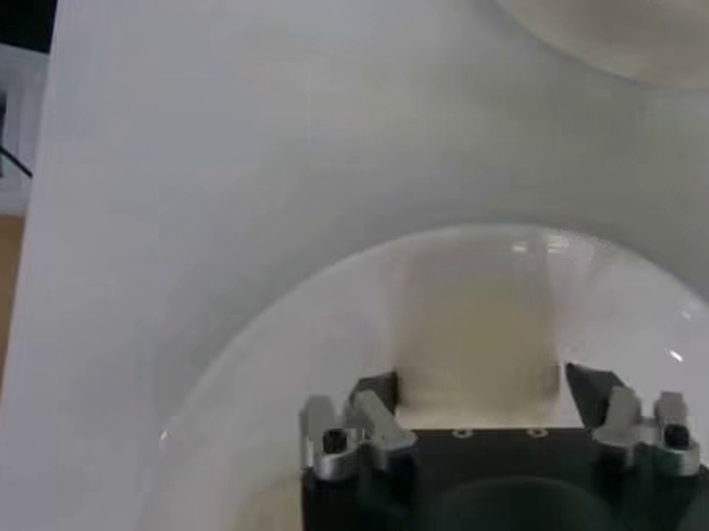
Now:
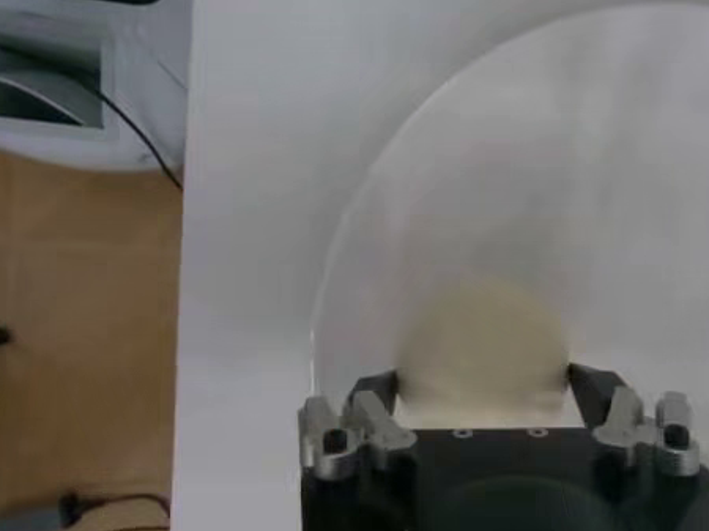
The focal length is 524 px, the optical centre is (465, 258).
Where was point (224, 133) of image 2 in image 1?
[58, 310]
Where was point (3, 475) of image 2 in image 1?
out of view
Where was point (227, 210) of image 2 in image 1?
[54, 391]
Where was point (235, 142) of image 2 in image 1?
[69, 321]
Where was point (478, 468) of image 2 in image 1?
on the gripper
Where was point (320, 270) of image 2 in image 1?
[154, 455]
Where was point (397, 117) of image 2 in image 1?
[249, 301]
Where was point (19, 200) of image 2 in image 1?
out of view
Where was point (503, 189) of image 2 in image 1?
[353, 381]
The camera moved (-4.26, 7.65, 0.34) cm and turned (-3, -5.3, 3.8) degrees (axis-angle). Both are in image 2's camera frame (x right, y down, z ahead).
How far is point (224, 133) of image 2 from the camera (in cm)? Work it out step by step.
In image 1: (58, 310)
Lens distortion: small
With the camera's turn undone = (58, 310) rotated by (3, 5.3, -3.8) degrees = (135, 303)
Parallax in y = 303 - 133 = 170 px
Pixels from centre = 303 - 258 = 45 px
Depth = (focal length * move down - pixels from centre * move ahead) / parallax = (524 * 7.65 - 45 * 0.34) / 170 = (4008.6 - 15.3) / 170 = 3993.3 / 170 = 23.5 cm
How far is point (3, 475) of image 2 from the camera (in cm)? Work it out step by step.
In image 1: out of view, so can't triangulate
Estimated depth ≈ 97.4 cm
